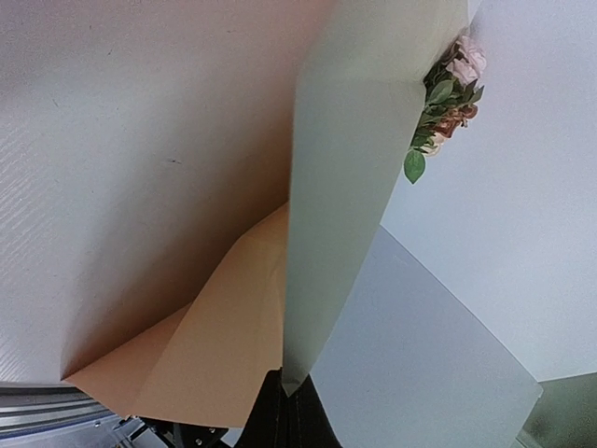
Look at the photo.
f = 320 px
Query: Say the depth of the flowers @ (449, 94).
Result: about 364 millimetres
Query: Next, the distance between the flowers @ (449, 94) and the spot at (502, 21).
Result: about 206 millimetres
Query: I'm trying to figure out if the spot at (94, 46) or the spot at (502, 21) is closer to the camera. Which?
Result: the spot at (94, 46)
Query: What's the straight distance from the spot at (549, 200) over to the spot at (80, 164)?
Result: about 714 millimetres
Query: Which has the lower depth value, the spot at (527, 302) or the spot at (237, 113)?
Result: the spot at (237, 113)
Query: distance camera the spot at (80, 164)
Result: about 112 millimetres
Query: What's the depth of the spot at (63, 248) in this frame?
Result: about 134 millimetres
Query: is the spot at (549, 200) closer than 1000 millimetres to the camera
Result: yep
